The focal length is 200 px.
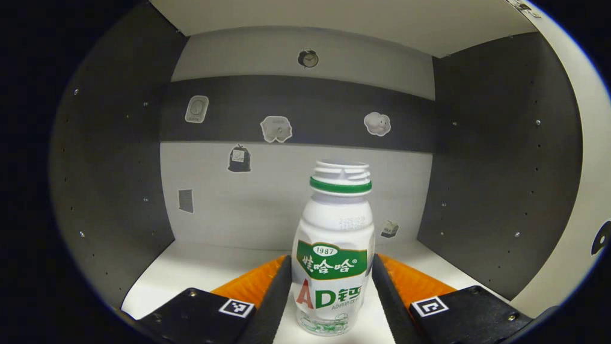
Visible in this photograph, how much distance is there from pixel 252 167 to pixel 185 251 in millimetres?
232

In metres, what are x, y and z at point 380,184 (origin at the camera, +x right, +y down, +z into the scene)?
(0.133, 0.026, 0.325)

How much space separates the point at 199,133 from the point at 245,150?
88mm

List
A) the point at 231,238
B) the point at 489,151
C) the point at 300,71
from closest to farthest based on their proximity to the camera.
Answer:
the point at 489,151, the point at 300,71, the point at 231,238

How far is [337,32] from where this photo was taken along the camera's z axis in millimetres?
253

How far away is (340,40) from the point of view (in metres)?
0.258

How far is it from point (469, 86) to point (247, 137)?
0.378 meters

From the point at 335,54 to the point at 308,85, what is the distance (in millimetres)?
83

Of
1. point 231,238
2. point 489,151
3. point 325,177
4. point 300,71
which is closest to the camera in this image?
point 325,177

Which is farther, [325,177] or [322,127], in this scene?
[322,127]

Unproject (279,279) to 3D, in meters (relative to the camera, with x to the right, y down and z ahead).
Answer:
(-0.019, 0.077, 0.103)

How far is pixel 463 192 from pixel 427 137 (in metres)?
0.142

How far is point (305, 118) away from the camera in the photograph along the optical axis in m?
0.288

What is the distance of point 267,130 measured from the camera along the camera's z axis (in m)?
0.289

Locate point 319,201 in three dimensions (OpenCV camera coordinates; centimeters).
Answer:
(0.7, 1.8, 10.3)

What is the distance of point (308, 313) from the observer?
0.119 meters

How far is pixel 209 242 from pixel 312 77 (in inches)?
15.24

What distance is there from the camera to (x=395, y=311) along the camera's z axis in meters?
0.065

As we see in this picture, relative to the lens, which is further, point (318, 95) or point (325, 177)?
point (318, 95)

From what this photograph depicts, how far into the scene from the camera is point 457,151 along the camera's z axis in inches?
9.78

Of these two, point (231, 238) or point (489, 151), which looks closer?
point (489, 151)

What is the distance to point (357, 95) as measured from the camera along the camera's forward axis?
0.284 metres

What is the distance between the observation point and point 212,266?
0.260 m
